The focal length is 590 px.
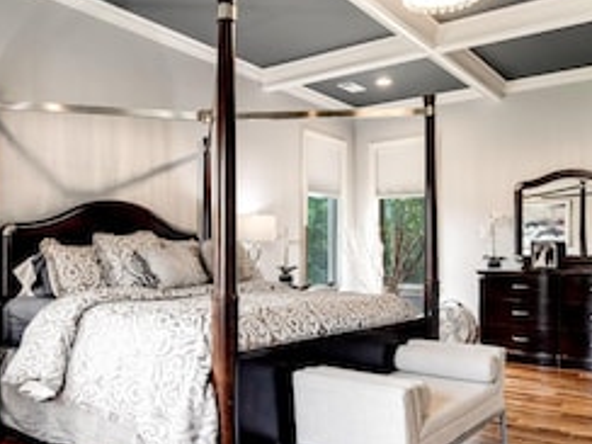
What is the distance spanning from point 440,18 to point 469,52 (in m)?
0.80

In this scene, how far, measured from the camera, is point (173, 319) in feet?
8.97

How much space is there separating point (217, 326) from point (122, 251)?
6.12ft

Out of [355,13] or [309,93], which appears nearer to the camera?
[355,13]

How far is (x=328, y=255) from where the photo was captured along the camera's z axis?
24.6 ft

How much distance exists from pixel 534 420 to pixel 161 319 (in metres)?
2.68

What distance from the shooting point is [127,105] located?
4.86 meters

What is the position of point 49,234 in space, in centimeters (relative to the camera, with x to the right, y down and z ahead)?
(-173, 10, 411)

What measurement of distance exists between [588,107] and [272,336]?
4.87m

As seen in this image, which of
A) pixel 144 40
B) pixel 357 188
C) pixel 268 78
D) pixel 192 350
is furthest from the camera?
pixel 357 188

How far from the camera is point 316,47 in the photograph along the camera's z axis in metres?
5.50

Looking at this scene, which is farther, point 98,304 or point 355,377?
point 98,304

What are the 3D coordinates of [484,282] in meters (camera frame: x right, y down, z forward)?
(1.94, 0.65, 6.15)

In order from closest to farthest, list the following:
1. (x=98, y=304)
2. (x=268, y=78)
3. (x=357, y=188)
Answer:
1. (x=98, y=304)
2. (x=268, y=78)
3. (x=357, y=188)

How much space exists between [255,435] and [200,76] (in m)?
3.74

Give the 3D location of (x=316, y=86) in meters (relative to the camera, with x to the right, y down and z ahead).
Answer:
(0.21, -1.46, 6.53)

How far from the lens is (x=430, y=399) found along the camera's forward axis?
2688 mm

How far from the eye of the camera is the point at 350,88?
21.6ft

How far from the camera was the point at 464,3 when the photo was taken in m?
3.32

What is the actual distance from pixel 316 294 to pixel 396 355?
659mm

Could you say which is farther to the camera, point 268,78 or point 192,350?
point 268,78

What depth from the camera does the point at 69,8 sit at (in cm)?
442

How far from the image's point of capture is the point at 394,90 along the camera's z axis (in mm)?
6750
